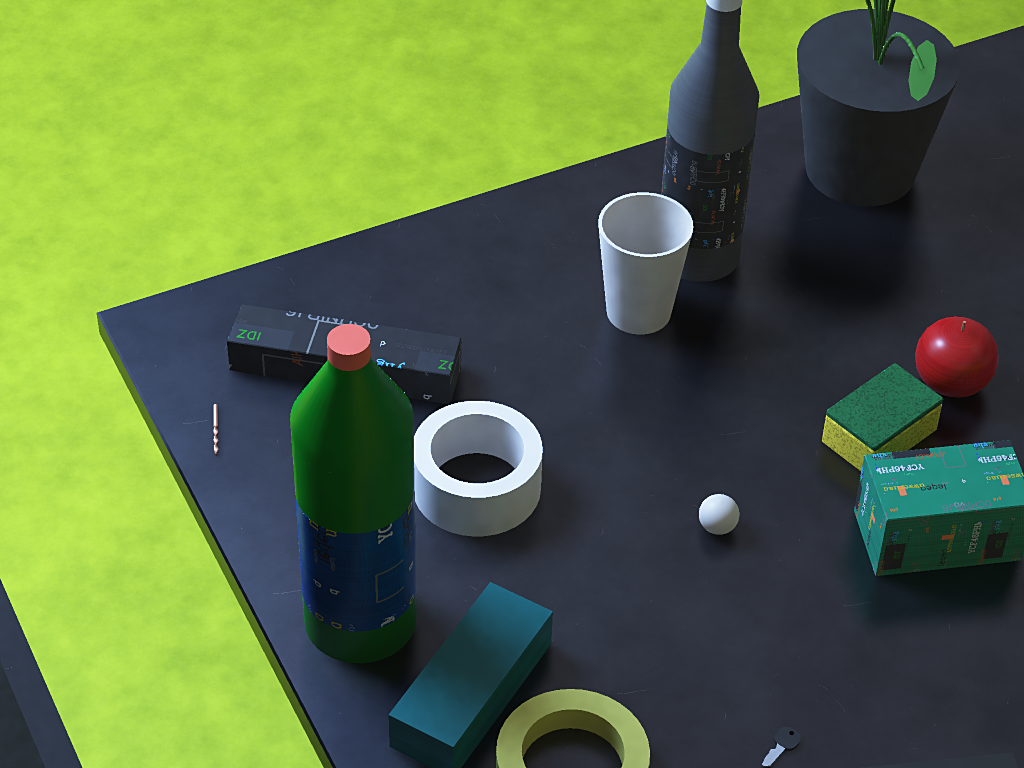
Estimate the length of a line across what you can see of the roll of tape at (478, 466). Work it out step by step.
Physical size: about 11.5 cm
Opposite edges: (478, 401), (478, 535)
Size in the image = 535 - 401 = 134 px
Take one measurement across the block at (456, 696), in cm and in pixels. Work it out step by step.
Physical size: about 15.2 cm
Opposite edges: (413, 757), (527, 600)
Size in the image = sqrt((527 - 413)^2 + (757 - 600)^2) = 194 px
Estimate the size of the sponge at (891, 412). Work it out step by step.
Physical size: about 9.5 cm
Opposite edges: (836, 451), (928, 387)
Size in the image = sqrt((928 - 836)^2 + (451 - 387)^2) = 112 px
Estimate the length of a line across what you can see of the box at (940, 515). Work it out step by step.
Physical size: about 9.5 cm
Opposite edges: (934, 448), (946, 567)
Size in the image = sqrt((946 - 934)^2 + (567 - 448)^2) = 120 px
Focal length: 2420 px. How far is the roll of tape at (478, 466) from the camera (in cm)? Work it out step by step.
Depth = focal length * physical size / size in the image = 2420 * 11.5 / 134 = 207.7 cm
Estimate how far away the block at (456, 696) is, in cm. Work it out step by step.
Depth = focal length * physical size / size in the image = 2420 * 15.2 / 194 = 189.6 cm
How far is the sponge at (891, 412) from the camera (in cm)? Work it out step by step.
Depth = focal length * physical size / size in the image = 2420 * 9.5 / 112 = 205.3 cm
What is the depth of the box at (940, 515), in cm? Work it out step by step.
Depth = focal length * physical size / size in the image = 2420 * 9.5 / 120 = 191.6 cm
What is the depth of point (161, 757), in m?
2.92
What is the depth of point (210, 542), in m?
1.97
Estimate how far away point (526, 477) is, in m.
1.94
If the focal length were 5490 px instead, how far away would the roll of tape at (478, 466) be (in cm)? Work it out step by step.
Depth = focal length * physical size / size in the image = 5490 * 11.5 / 134 = 471.2 cm
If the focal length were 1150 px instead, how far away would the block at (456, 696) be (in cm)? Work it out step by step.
Depth = focal length * physical size / size in the image = 1150 * 15.2 / 194 = 90.1 cm
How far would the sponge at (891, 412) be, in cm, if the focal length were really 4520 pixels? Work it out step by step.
Depth = focal length * physical size / size in the image = 4520 * 9.5 / 112 = 383.4 cm
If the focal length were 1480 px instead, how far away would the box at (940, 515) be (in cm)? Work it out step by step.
Depth = focal length * physical size / size in the image = 1480 * 9.5 / 120 = 117.2 cm
